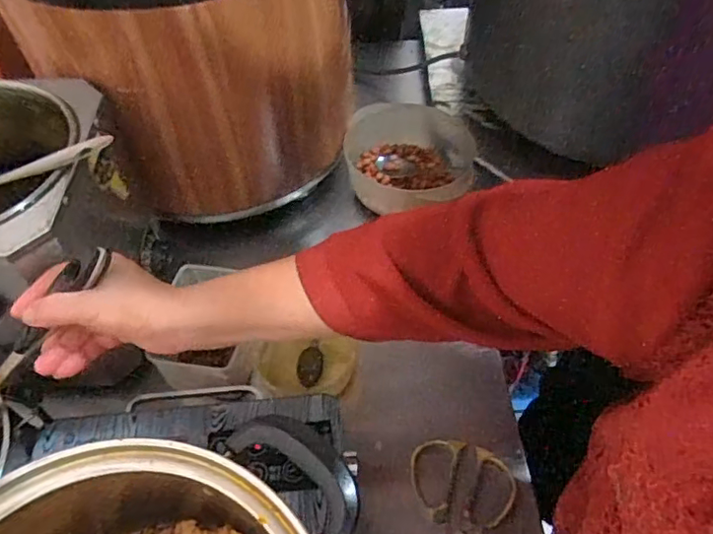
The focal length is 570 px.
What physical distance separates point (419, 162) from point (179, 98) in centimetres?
33.4

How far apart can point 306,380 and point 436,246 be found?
0.250 meters

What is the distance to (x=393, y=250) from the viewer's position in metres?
0.391

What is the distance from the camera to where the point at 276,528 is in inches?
13.79

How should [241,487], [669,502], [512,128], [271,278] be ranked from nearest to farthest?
[669,502], [241,487], [271,278], [512,128]

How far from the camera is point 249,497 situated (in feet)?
1.172

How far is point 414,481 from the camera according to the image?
537 millimetres

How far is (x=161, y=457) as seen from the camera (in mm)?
369

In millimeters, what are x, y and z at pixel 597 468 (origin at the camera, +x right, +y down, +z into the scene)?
(132, 111, 316)

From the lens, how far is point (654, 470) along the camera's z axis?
27.2 cm

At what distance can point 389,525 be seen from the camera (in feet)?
1.674

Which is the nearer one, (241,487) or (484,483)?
(241,487)

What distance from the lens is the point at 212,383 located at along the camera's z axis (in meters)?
0.565

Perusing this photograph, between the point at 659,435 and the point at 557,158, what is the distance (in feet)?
1.759

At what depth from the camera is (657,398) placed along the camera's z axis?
0.267 metres

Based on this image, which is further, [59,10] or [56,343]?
[59,10]

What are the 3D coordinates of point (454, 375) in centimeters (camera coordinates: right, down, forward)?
(10.2, 11.4, 60.0)

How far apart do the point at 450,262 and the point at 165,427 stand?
312 millimetres

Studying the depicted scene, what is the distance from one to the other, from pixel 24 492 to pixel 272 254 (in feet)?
1.376

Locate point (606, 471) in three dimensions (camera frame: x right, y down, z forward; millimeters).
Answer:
(133, 109, 305)

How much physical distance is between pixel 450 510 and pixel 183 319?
0.303m

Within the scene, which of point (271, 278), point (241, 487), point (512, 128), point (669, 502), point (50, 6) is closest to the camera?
point (669, 502)

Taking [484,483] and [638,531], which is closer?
[638,531]
